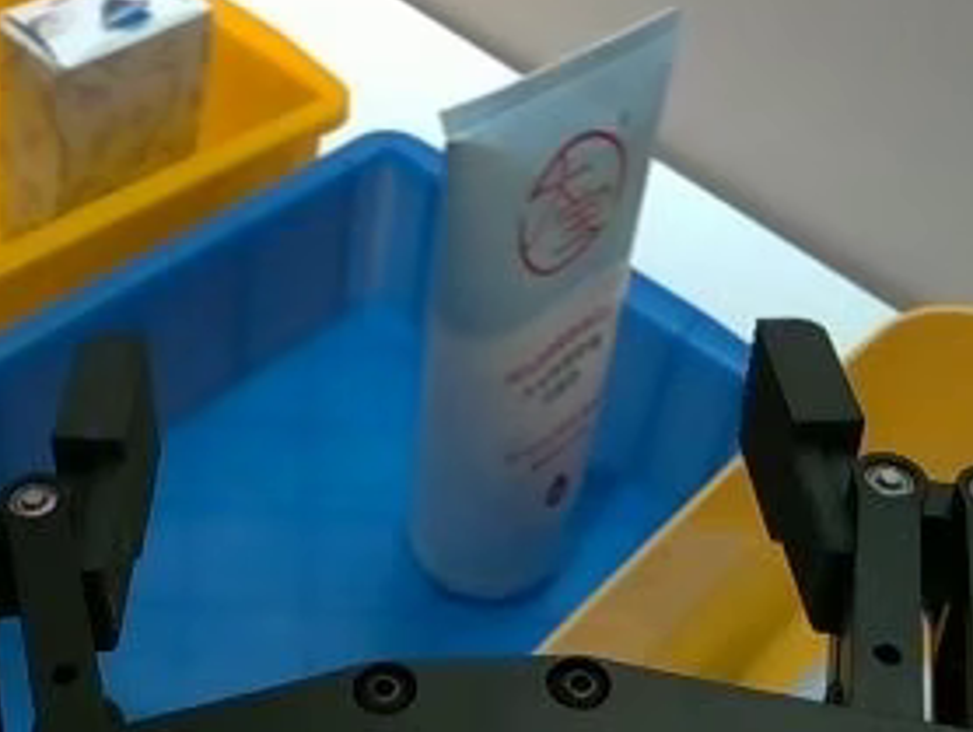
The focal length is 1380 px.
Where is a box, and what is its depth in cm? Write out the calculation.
Pixel: (99, 99)
Endpoints: (1, 98), (201, 98)
Size in the image = 201 - 1 = 200 px
Actual size: about 6.5 cm
Depth = focal length * actual size / size in the image = 1380 * 6.5 / 200 = 44.9 cm
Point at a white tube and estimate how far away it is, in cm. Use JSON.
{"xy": [551, 152], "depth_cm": 29.8}
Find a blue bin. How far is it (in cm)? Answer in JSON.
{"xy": [278, 316], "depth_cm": 46.2}
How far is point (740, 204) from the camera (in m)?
0.572
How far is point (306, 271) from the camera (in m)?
0.464
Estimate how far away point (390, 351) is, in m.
0.480
